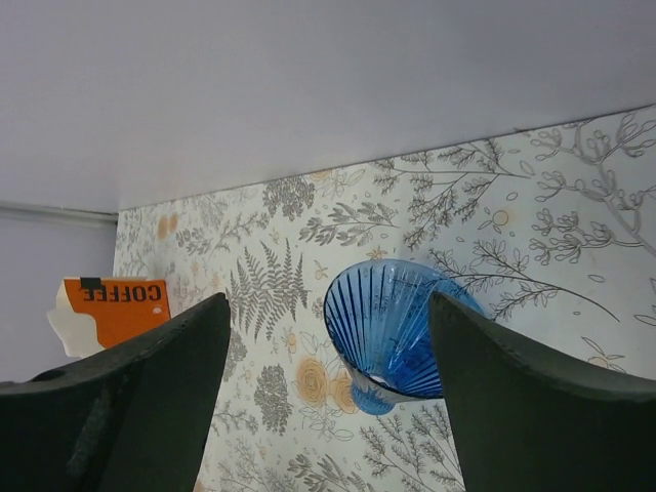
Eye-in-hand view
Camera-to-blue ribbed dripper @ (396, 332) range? 24.1 centimetres
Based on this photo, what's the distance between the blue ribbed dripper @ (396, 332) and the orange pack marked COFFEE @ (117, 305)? 42.8 centimetres
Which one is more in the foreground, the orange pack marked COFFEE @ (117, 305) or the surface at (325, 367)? The surface at (325, 367)
